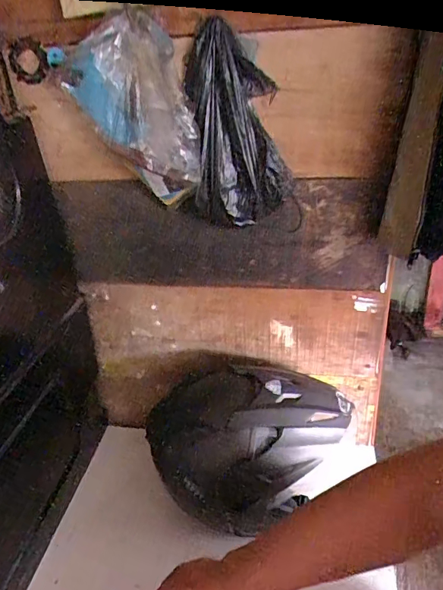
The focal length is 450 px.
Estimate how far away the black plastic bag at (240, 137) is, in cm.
60.4
